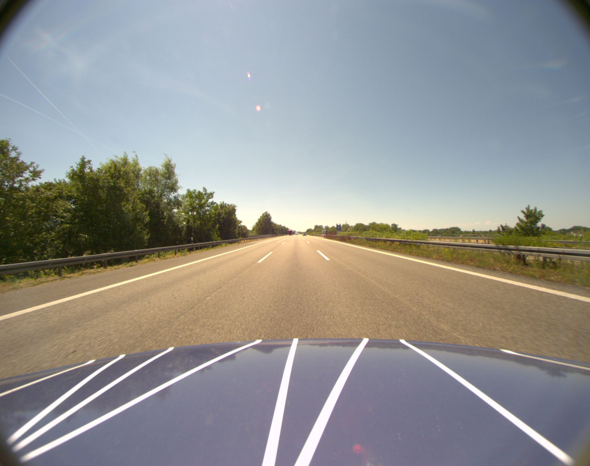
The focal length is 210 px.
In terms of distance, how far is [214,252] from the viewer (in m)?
19.2

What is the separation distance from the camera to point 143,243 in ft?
54.2

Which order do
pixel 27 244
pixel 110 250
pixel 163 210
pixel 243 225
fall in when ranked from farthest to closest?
pixel 243 225, pixel 163 210, pixel 110 250, pixel 27 244

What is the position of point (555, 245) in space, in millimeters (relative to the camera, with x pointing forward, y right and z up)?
(7008, 8766, -336)

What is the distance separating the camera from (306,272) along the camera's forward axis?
8.46 metres

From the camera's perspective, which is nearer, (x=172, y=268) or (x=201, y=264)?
(x=172, y=268)

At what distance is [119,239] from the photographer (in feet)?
47.5

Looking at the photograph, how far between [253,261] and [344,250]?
8.02 meters

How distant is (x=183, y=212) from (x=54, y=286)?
21647 mm

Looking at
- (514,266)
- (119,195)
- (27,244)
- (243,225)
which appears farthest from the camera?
(243,225)

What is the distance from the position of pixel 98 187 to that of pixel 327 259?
48.5ft

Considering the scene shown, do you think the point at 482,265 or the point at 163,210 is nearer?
the point at 482,265

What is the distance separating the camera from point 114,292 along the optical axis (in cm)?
640

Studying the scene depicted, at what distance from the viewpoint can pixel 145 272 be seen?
9.95m

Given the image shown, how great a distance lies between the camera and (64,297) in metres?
6.03

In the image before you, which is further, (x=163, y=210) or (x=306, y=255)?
(x=163, y=210)

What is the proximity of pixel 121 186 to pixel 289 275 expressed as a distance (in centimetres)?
1347

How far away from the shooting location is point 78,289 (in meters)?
6.97

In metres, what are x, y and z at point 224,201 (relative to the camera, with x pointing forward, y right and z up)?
(38.95, -13.56, 6.42)

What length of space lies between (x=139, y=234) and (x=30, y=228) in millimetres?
5847

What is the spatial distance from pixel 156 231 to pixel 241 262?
15150 millimetres

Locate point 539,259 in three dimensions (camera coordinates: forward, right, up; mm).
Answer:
(6837, 8020, -803)

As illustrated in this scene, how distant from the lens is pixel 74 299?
5.87 meters
